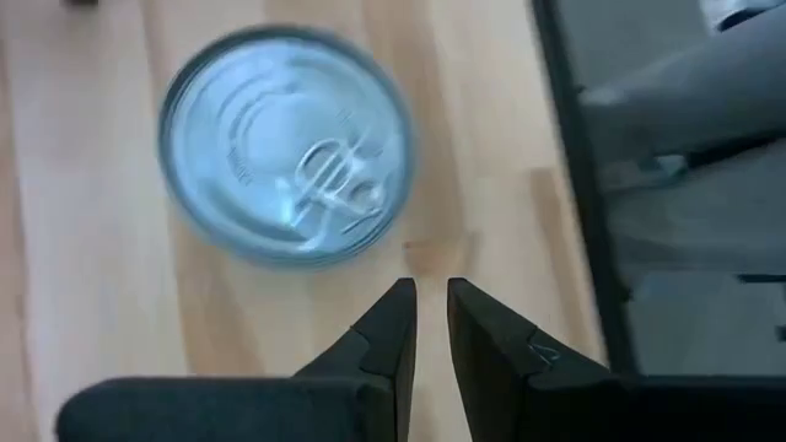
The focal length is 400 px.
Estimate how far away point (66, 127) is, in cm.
14.1
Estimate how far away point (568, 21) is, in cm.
22.1
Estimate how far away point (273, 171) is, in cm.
12.5
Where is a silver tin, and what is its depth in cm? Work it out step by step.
Position in the image: (287, 161)
Endpoints: (286, 27), (286, 264)
Size in pixels = 264 - 27 = 237 px
Real size ~ 7.9 cm
Depth = focal length * real size / size in pixels = 400 * 7.9 / 237 = 13.3 cm
